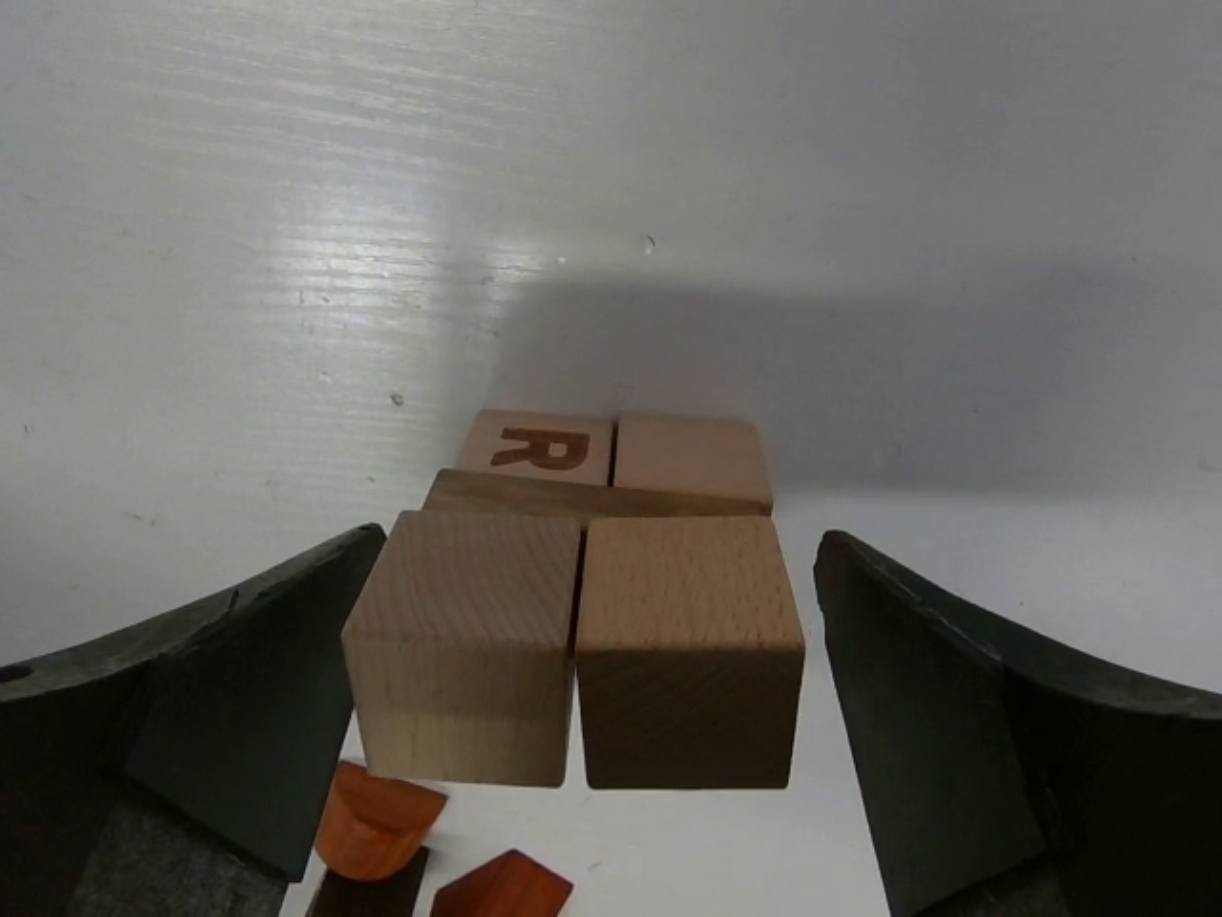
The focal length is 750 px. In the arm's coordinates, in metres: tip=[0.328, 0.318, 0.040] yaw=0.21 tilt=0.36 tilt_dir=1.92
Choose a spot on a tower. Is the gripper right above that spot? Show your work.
Tower: pixel (573, 652)
Going straight down, the gripper lands at: (599, 547)
Offset right in the picture ≈ 0.000 m
Offset up in the picture ≈ 0.014 m (measured parallel to the ground, though from here the point appears below the landing spot)
Picture right, in the arm's axes = (cos(yaw), sin(yaw)) = (cos(0.21), sin(0.21)) = (0.978, 0.208)
Picture up, in the arm's axes = (-sin(yaw), cos(yaw)) = (-0.208, 0.978)
Move = offset right · picture right + offset up · picture up = 0.000 · (0.978, 0.208) + 0.014 · (-0.208, 0.978) = (-0.003, 0.014) m
Target = tip + move = (0.328, 0.318) + (-0.003, 0.014) = (0.325, 0.332) m
Length of the move = √((-0.003)² + 0.014²) = 0.014 m
Lined up (within 0.02 m)? 0.014 < 0.02, so yes
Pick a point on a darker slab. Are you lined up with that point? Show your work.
Darker slab: pixel (516, 493)
Going straight down, the gripper lands at: (599, 547)
Offset right in the picture ≈ -0.013 m
Offset up in the picture ≈ 0.018 m
Picture right, in the arm's axes = (cos(yaw), sin(yaw)) = (cos(0.21), sin(0.21)) = (0.978, 0.208)
Picture up, in the arm's axes = (-sin(yaw), cos(yaw)) = (-0.208, 0.978)
Move = offset right · picture right + offset up · picture up = -0.013 · (0.978, 0.208) + 0.018 · (-0.208, 0.978) = (-0.016, 0.015) m
Target = tip + move = (0.328, 0.318) + (-0.016, 0.015) = (0.312, 0.333) m
Length of the move = √((-0.016)² + 0.015²) = 0.022 m
Lined up (within 0.02 m)? 0.022 ≥ 0.02, so no
